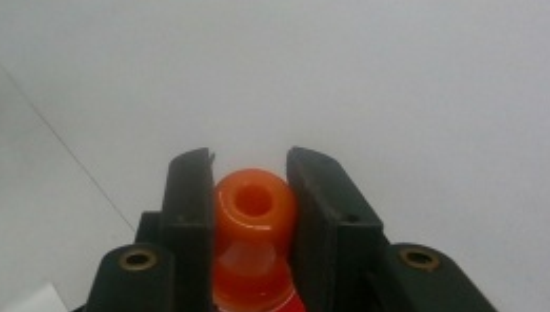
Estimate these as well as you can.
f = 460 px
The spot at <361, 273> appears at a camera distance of 7.6 cm.
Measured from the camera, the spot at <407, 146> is 21.4 cm away.
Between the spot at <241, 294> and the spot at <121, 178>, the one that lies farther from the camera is the spot at <121, 178>.
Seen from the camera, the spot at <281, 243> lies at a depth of 9.2 cm.
